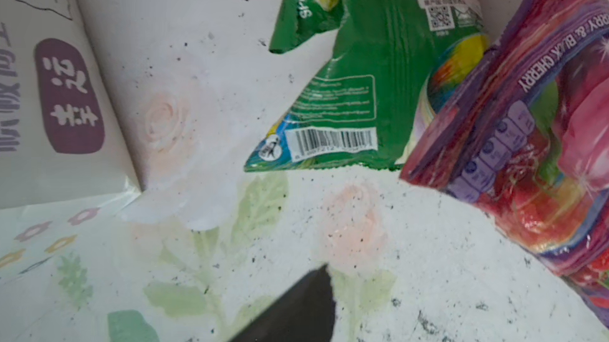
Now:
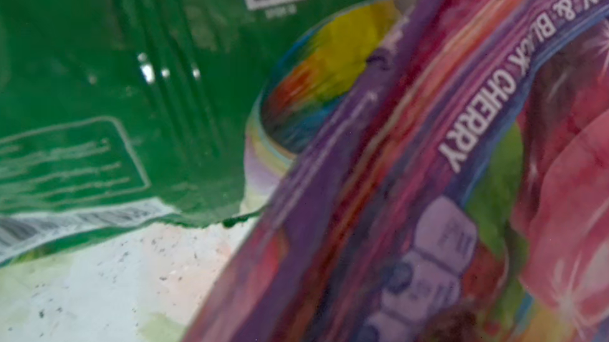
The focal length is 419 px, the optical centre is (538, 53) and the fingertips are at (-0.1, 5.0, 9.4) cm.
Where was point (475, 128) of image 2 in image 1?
[534, 77]
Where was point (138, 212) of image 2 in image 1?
[363, 139]
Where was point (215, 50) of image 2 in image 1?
[416, 48]
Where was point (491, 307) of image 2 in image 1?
[541, 165]
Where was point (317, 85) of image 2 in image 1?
[453, 74]
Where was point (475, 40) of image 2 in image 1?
[534, 42]
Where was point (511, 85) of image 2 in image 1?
[552, 62]
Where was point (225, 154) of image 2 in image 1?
[408, 106]
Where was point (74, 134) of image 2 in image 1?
[359, 81]
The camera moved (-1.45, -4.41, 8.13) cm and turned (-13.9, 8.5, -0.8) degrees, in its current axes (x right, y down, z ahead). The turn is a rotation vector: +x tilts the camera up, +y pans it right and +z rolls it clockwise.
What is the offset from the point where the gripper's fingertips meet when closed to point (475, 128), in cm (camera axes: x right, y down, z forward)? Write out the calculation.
In image 1: (534, 77)
Lens distortion: small
Without the rotation = (534, 77) rotated by (13.9, -8.5, 0.8) degrees = (471, -27)
Shift in y = -27 - 128 = -155 px
Pixels from centre = -27 - 53 = -80 px
Depth = (focal length * move down - pixels from centre * move ahead) / shift = (419 * (-4.41) - (-80) * 8.13) / (-155) = (-1847.79 - (-650.4)) / (-155) = -1197.39 / (-155) = 7.7 cm
Right of the camera = (x - centre x) * depth / focal length = (475 - 538) * 7.7 / 419 = -1.2 cm
Down from the camera = (y - centre y) * depth / focal length = (128 - 53) * 7.7 / 419 = 1.4 cm
From the fingertips = (right, down, depth) - fingertips = (-1.2, 1.4, 7.7) - (-0.1, 5.0, 9.4) = (-1.1, -3.6, -1.7) cm
Would the fingertips close on that exact spot? no
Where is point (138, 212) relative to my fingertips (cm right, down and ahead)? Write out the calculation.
In image 1: (363, 139)
Lens distortion: small
Without the rotation = (363, 139) rotated by (13.9, -8.5, 0.8) degrees = (288, 36)
Shift in y = 36 - 212 = -176 px
Pixels from centre = 36 - 53 = -17 px
Depth = (focal length * move down - pixels from centre * move ahead) / shift = (419 * (-4.41) - (-17) * 8.13) / (-176) = (-1847.79 - (-138.21)) / (-176) = -1709.58 / (-176) = 9.7 cm
Right of the camera: about -9.3 cm
Down from the camera: about 3.4 cm
From the fingertips = (right, down, depth) - fingertips = (-9.3, 3.4, 9.7) - (-0.1, 5.0, 9.4) = (-9.2, -1.6, 0.3) cm
Would the fingertips close on that exact spot? no
